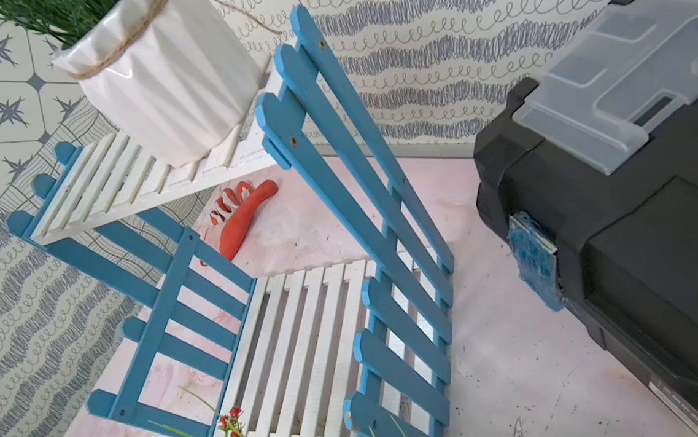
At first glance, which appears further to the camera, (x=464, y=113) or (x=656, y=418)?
(x=464, y=113)

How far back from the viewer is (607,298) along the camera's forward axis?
24.3 centimetres

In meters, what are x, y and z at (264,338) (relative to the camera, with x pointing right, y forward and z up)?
(-0.107, 0.519, -0.145)

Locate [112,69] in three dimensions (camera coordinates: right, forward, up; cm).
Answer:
(-12.2, 22.2, 7.1)

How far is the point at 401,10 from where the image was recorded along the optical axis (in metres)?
0.46

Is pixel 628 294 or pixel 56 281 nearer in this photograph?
pixel 628 294

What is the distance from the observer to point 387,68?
1.743 feet

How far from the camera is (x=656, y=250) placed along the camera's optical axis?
193mm

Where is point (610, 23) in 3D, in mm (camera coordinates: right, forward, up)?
(171, 276, 118)

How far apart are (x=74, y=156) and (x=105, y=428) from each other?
0.43m

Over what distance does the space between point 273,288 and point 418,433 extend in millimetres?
311

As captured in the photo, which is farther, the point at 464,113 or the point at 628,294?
the point at 464,113

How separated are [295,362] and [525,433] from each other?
256 mm

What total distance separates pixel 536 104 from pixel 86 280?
0.76m

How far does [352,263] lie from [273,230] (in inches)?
7.84

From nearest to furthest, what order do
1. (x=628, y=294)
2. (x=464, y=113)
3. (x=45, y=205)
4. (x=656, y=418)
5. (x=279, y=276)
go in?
(x=628, y=294) < (x=656, y=418) < (x=45, y=205) < (x=464, y=113) < (x=279, y=276)

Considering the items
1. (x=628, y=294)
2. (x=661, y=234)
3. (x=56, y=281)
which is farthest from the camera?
(x=56, y=281)

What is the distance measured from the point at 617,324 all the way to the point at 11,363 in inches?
32.61

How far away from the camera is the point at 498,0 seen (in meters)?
0.40

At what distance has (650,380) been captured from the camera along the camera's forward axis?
28.1cm

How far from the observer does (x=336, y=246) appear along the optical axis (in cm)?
56.9

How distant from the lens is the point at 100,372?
0.76 metres

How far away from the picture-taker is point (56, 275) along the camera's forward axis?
69.3 centimetres
